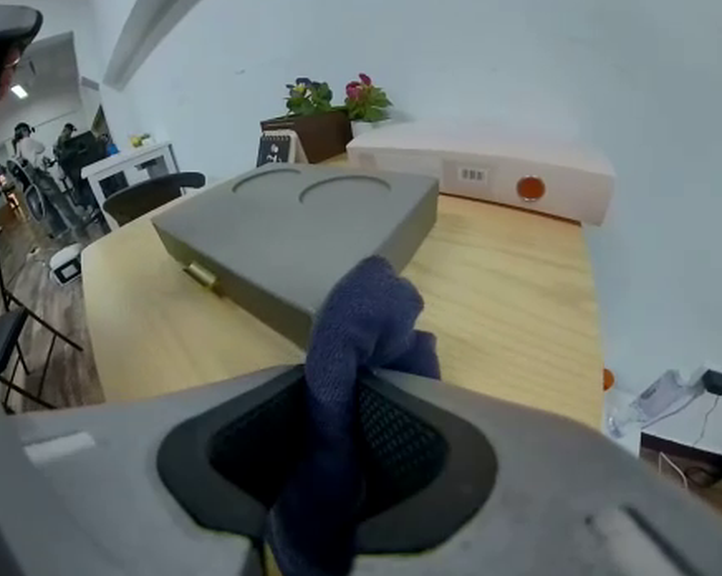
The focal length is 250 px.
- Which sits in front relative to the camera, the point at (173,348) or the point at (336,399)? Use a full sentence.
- In this photo, of the point at (173,348) and the point at (336,399), the one closer to the camera is the point at (336,399).
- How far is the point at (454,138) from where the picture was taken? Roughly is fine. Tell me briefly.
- The depth at the point at (454,138) is 29 centimeters.
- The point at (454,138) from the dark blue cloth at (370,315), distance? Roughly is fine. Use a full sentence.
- The real-world distance between the point at (454,138) and the dark blue cloth at (370,315) is approximately 31 centimeters.
